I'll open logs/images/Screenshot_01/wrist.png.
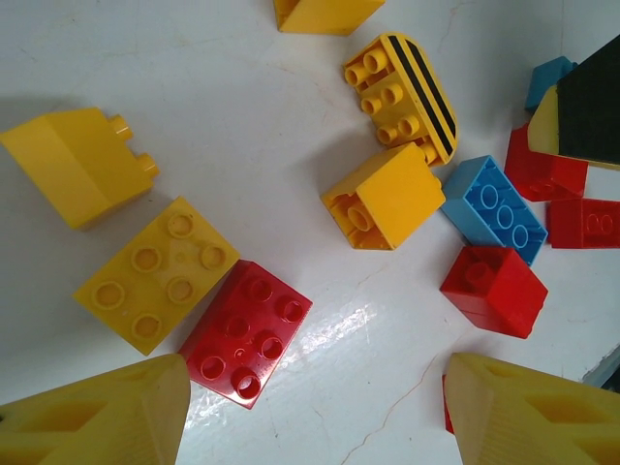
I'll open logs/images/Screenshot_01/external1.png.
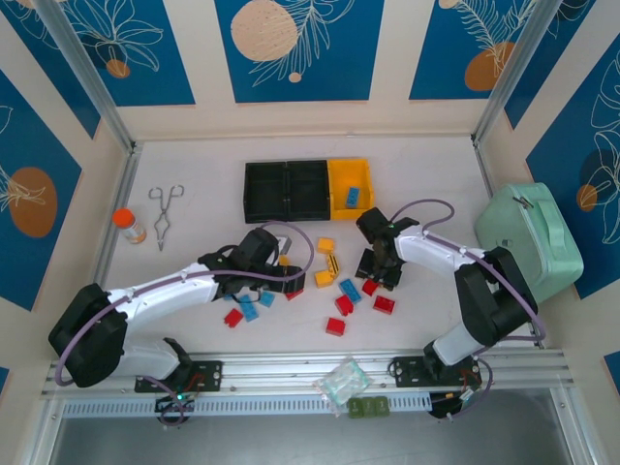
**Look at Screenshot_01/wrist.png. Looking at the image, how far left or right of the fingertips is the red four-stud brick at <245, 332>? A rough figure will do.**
Left 3 centimeters.

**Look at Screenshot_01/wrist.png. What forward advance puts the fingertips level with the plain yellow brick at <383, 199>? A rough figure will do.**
Roughly 8 centimeters.

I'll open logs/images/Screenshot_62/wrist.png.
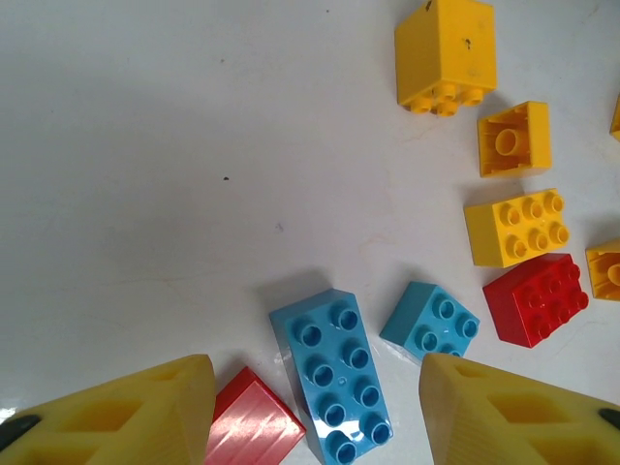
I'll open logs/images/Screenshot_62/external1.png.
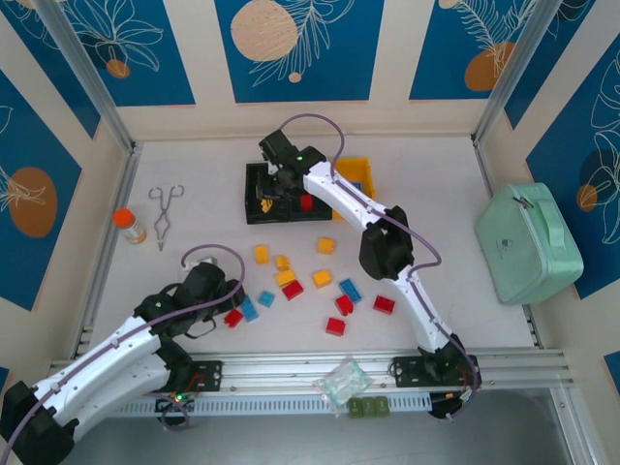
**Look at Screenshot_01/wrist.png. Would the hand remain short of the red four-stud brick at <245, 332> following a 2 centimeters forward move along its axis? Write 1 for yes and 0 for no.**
1

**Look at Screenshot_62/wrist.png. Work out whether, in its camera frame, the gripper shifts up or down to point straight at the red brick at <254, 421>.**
Down.

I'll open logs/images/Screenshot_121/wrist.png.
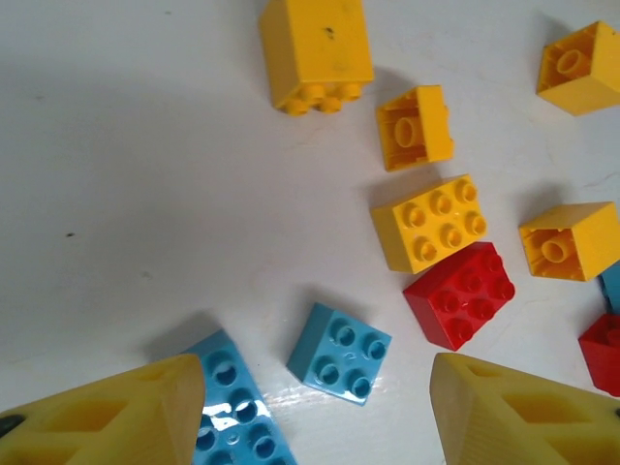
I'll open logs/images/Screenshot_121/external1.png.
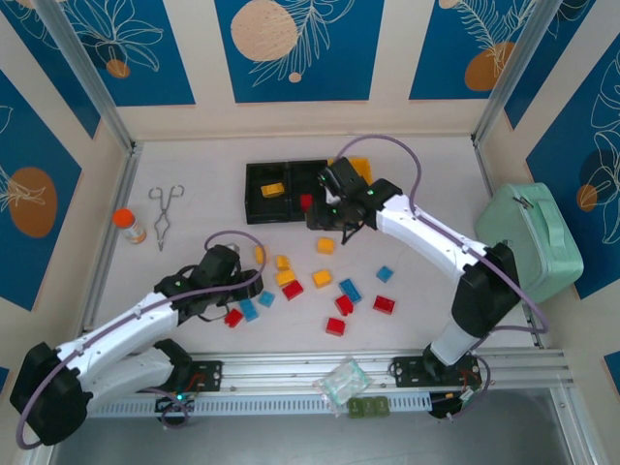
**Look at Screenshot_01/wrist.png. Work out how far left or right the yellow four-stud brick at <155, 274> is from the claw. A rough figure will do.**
Left 6 centimeters.

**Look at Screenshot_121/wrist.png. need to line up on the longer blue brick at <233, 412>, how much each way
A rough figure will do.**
Left 3 centimeters, down 4 centimeters.

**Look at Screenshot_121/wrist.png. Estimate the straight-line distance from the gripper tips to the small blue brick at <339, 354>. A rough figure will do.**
Roughly 6 centimeters.

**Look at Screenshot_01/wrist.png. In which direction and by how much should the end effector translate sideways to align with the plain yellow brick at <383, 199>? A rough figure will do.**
Right 3 centimeters.

